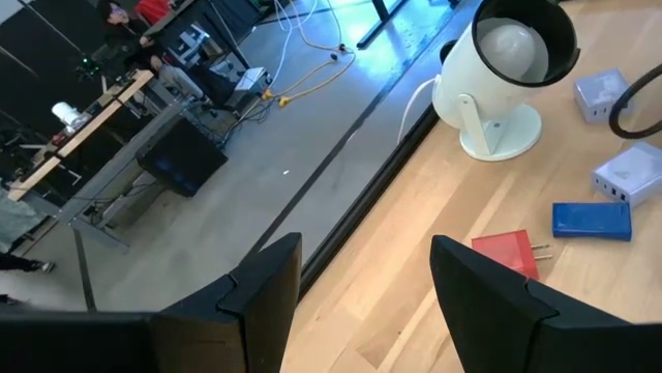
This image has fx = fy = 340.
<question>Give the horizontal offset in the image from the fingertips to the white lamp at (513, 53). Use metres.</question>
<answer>0.177 m right</answer>
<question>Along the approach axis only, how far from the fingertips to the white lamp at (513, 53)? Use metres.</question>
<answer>0.281 m</answer>
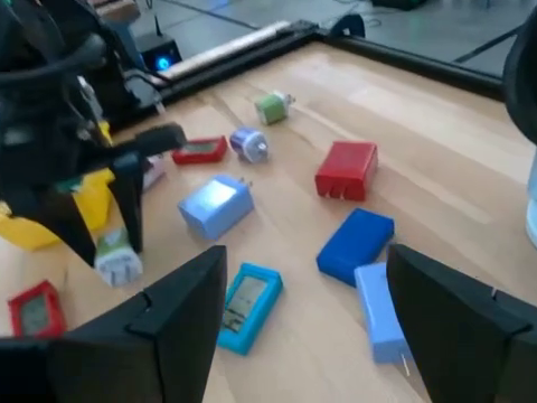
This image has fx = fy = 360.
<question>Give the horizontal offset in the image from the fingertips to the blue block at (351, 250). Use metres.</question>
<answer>0.046 m right</answer>
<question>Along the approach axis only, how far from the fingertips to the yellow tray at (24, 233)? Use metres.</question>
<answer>0.225 m</answer>
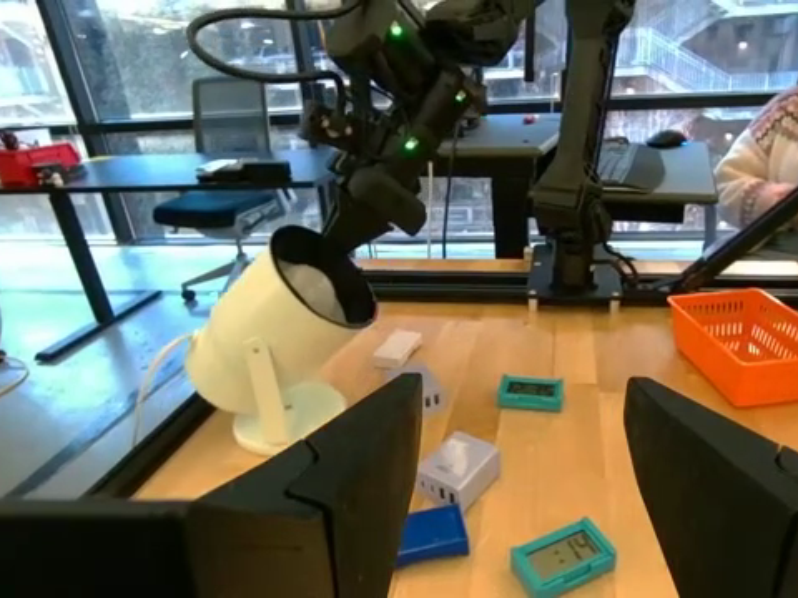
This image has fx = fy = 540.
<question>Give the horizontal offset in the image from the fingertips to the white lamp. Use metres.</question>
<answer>0.146 m left</answer>
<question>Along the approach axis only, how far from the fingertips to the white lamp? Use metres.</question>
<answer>0.286 m</answer>
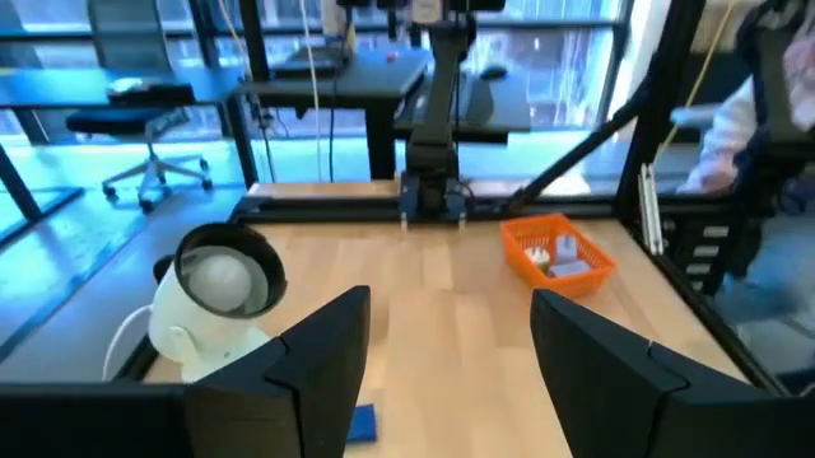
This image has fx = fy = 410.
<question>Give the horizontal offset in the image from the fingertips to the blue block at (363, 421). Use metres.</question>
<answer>0.060 m left</answer>
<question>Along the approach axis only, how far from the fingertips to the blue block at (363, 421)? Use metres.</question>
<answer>0.234 m</answer>
